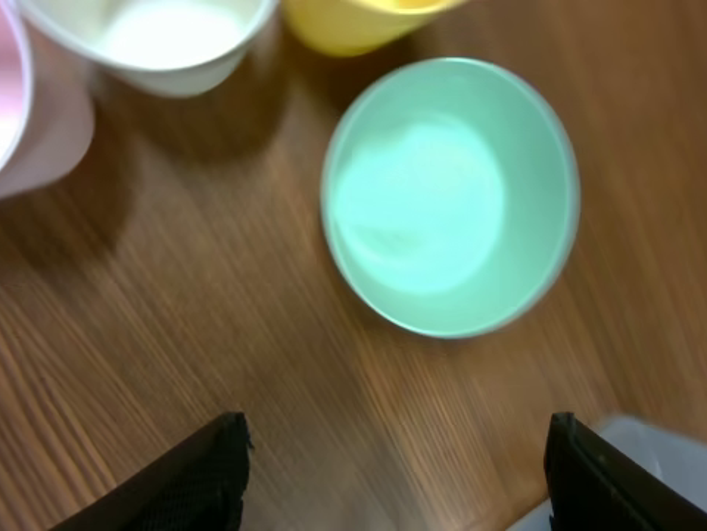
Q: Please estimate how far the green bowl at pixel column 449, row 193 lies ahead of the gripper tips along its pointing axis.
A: 0.177 m
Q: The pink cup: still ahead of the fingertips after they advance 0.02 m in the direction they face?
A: yes
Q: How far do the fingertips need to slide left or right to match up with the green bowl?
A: 0.027 m to the right
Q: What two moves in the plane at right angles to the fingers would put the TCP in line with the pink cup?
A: 0.094 m to the left / 0.051 m up
